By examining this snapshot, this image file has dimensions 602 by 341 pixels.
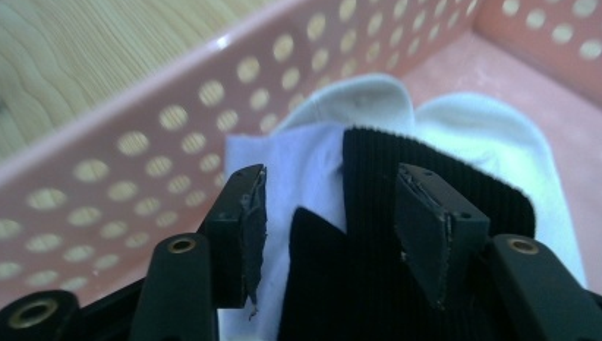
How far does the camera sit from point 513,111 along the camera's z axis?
0.475ft

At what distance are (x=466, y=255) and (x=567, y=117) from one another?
0.144 metres

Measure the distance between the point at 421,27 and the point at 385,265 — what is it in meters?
0.124

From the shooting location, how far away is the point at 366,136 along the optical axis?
0.140 m

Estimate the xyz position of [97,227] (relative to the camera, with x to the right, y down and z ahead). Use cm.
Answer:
(-7.5, 2.1, 11.7)

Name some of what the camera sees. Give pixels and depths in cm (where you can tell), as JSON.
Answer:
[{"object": "pale cloth", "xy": [309, 171], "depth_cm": 14.3}, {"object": "black sock", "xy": [375, 289]}]

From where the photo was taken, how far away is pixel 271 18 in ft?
0.334

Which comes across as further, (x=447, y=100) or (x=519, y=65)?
(x=519, y=65)

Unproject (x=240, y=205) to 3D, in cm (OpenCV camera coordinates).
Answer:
(-1.4, 0.8, 7.7)

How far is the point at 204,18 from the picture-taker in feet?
0.753

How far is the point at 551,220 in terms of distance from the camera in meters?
0.136

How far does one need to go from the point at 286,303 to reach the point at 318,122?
0.268 feet

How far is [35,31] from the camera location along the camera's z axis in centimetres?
24.8

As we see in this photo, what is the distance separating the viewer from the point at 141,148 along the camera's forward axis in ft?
0.344

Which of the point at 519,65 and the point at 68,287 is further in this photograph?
the point at 519,65

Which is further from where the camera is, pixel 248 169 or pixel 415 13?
pixel 415 13

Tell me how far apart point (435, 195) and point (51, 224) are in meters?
0.118

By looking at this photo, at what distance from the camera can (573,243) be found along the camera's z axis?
0.431 feet
